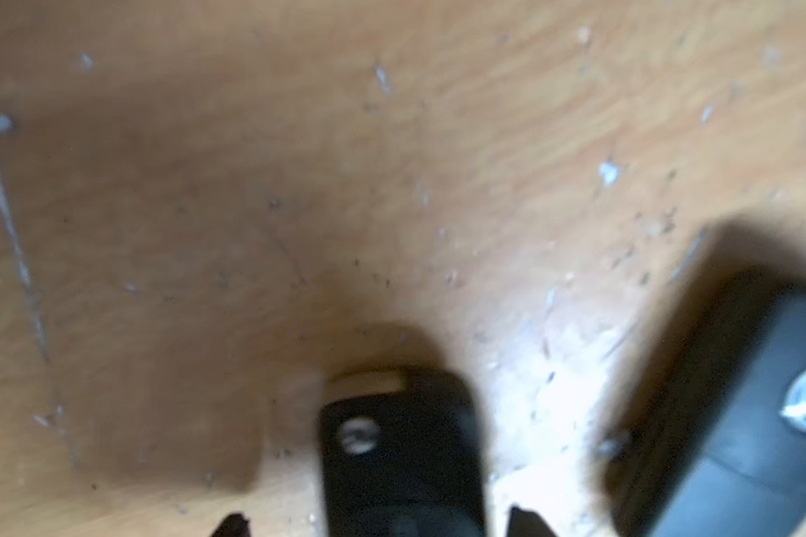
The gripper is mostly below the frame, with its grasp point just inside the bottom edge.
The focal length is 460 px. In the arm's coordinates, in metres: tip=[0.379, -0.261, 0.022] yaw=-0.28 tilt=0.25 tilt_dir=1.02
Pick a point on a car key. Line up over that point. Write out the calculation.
Car key: at (404, 498)
Going straight down, the gripper lands at: (372, 533)
Offset right in the picture ≈ 0.005 m
Offset up in the picture ≈ 0.015 m
Picture right, in the arm's axes = (cos(yaw), sin(yaw)) = (cos(-0.28), sin(-0.28)) = (0.961, -0.276)
Picture up, in the arm's axes = (-sin(yaw), cos(yaw)) = (0.276, 0.961)
Move = offset right × picture right + offset up × picture up = 0.005 × (0.961, -0.276) + 0.015 × (0.276, 0.961) = (0.009, 0.013) m
Goal = tip + move = (0.379, -0.261) + (0.009, 0.013) = (0.388, -0.248) m
Distance to move = √(0.009² + 0.013²) = 0.016 m
Lined up to begin with (within 0.02 m)? 0.016 < 0.02, so yes
